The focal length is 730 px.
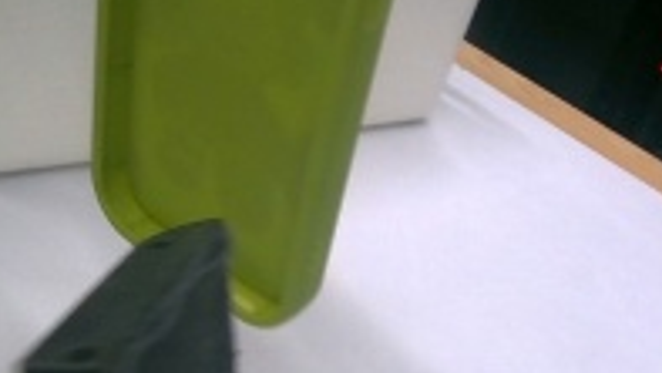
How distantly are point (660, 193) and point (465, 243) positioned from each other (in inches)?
6.83

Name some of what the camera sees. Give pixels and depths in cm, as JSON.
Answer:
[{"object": "case", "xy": [243, 31], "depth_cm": 16.2}]

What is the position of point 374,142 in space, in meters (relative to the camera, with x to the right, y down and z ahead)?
(0.026, -0.024, 0.414)

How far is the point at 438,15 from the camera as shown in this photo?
39.2 cm

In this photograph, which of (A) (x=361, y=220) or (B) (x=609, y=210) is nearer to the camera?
(A) (x=361, y=220)

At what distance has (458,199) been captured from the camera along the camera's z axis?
0.382 meters

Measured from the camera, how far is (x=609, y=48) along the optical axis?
153.2cm

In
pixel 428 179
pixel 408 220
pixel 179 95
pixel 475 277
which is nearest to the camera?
pixel 179 95

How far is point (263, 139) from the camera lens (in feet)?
0.537

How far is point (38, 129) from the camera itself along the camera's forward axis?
1.010 ft

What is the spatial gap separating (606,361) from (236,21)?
0.715 feet

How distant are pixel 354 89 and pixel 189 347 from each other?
0.078 metres

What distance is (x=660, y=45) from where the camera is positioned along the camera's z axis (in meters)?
1.488

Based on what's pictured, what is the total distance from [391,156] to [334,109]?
0.855 ft

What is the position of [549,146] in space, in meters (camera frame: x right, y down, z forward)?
(0.144, -0.026, 0.466)

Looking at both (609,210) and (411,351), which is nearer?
(411,351)

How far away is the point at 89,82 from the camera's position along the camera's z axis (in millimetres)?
306

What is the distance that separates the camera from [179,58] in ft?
0.586
